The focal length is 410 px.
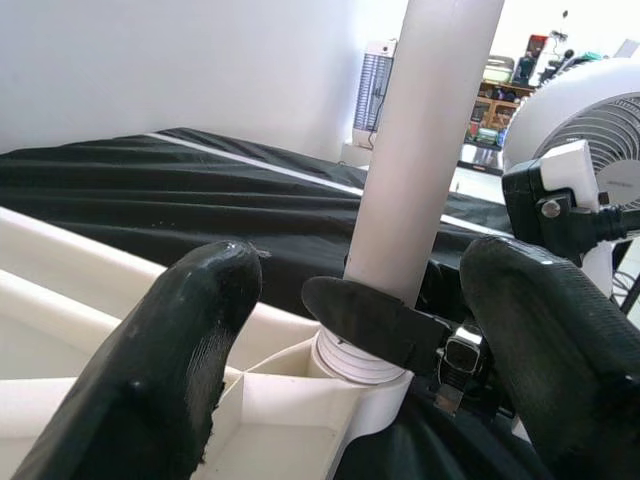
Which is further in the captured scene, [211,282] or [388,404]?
[388,404]

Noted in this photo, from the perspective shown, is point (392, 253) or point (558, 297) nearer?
point (558, 297)

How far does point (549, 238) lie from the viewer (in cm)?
14.8

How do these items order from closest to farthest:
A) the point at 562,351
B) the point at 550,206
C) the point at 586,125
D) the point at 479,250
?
the point at 562,351 → the point at 479,250 → the point at 550,206 → the point at 586,125

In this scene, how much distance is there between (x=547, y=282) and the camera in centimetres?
7.0

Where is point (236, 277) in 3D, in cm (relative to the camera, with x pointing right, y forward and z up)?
(-1.9, 8.5, -0.8)

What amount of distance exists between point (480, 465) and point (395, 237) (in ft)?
0.483

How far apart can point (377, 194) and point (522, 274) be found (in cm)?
10.1

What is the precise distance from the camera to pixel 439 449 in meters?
0.224

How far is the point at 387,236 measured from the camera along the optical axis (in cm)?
17.1

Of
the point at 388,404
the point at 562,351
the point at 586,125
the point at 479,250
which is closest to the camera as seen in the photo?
the point at 562,351

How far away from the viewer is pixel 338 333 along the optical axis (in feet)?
0.588

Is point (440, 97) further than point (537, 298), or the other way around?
point (440, 97)

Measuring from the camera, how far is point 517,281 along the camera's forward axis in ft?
0.251

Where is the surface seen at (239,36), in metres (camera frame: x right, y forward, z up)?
(-0.184, 0.861, 0.434)

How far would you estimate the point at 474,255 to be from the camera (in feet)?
0.312

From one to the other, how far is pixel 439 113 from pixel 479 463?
18.9 centimetres

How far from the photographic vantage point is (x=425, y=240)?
0.173 m

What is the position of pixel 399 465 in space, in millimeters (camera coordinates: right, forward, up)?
(38, 208, -116)

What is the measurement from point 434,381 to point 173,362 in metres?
0.123

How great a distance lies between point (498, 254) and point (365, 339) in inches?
3.80

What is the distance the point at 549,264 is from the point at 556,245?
0.086 meters

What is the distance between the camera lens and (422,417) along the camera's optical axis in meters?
0.238
